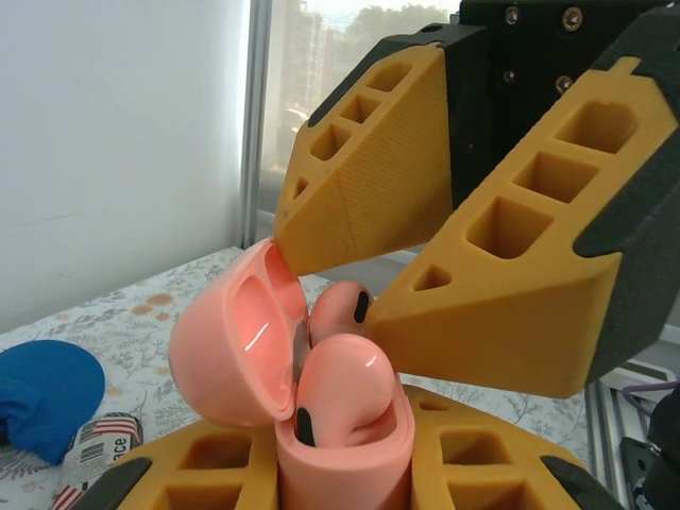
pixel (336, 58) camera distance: 0.796 m.
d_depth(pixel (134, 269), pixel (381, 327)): 0.678 m.
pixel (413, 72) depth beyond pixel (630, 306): 0.036 m.
